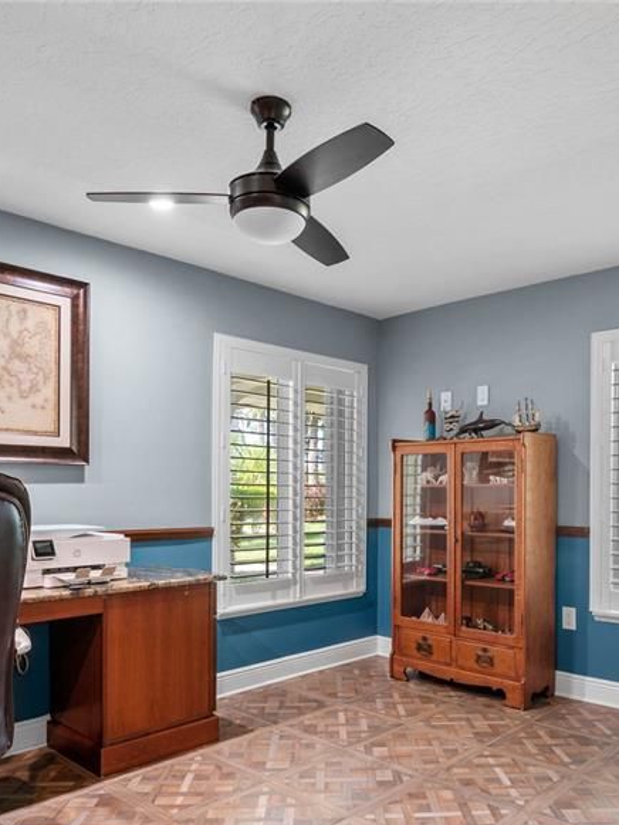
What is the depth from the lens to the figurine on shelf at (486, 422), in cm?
436.7
